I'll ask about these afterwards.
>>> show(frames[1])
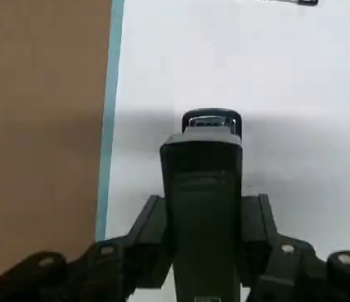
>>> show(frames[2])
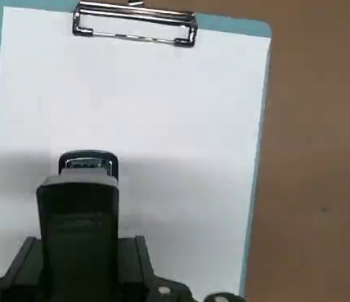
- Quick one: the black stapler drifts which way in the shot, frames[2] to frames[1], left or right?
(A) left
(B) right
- (B) right
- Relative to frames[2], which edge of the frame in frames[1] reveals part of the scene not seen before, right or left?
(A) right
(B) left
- (B) left
